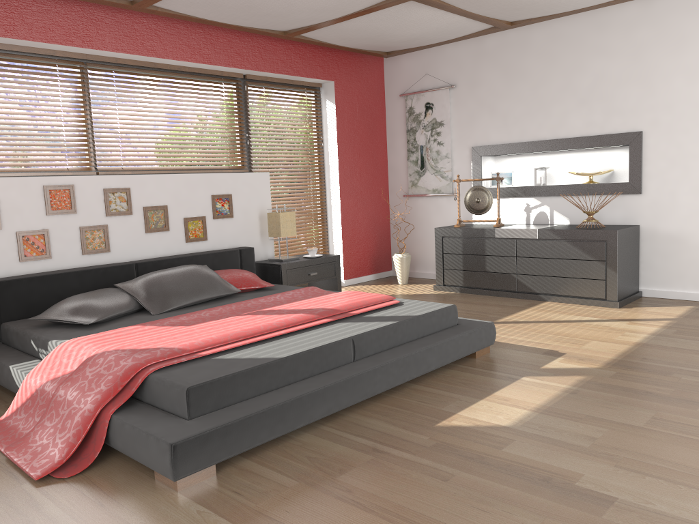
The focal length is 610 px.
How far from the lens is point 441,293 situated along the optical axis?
223 inches

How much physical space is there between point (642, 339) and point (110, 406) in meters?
3.10

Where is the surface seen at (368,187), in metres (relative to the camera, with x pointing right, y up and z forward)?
(0.20, 0.81, 6.58)

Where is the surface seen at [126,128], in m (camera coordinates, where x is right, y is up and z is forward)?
(-1.74, 1.04, 4.73)

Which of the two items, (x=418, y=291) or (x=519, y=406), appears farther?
(x=418, y=291)

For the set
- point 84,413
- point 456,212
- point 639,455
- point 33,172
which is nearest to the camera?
point 639,455

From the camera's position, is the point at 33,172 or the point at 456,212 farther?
the point at 456,212

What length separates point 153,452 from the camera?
84.6 inches

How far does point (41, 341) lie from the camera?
326 cm

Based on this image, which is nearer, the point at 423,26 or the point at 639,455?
the point at 639,455

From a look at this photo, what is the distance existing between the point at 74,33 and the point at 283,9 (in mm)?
1475

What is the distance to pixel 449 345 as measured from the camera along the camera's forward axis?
10.8ft

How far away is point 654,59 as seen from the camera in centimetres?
482

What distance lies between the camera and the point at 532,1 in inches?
175

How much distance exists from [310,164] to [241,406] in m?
4.08

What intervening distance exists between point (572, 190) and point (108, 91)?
156 inches

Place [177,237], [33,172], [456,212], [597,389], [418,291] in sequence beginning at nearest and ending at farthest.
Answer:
1. [597,389]
2. [33,172]
3. [177,237]
4. [418,291]
5. [456,212]

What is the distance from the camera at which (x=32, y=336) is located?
11.0 feet

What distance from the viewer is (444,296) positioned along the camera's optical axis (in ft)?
18.1

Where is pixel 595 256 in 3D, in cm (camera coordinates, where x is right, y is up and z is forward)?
(194, 4, 477)

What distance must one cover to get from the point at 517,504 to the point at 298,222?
4.47 m

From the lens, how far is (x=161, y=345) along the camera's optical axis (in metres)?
2.74

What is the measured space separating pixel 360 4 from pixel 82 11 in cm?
198
